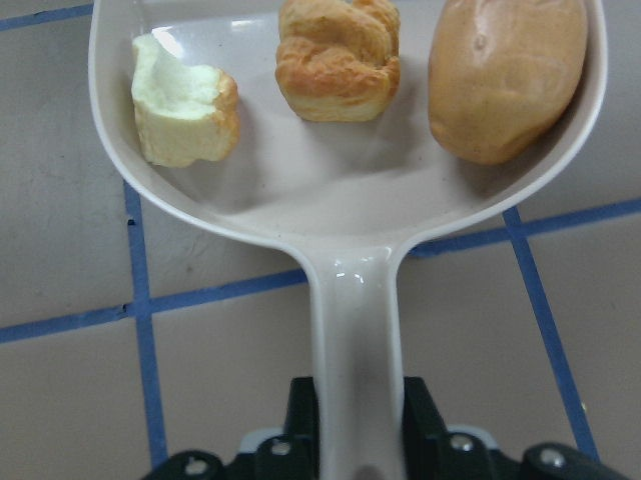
Q1. Is the golden bun seen at (506, 76) nearer to the camera than the crusty chunk seen at (338, 55), or the other way round?
A1. golden bun

Q2. Please tell me the depth of the dustpan seen at (332, 189) as seen from the camera. I need it in cm. Number only.
A2. 22.6

Q3. Please report the distance between the lens and the pale bitten chunk seen at (184, 99). I need it in cm. Number only.
A3. 21.2

Q4. camera to the point at (449, 71) distance pls
I need it in cm. Number only.
A4. 19.9

Q5. which is deeper the point at (263, 317) or the point at (386, 334)
A5. point at (263, 317)

Q6. In this photo, does the point at (420, 98) lie less than 10cm from the point the shot was taken from? Answer yes or no.
A6. No.

Q7. how much further is the point at (45, 57) than the point at (177, 337) from the cam
I need it in cm. Number only.
A7. 5.9

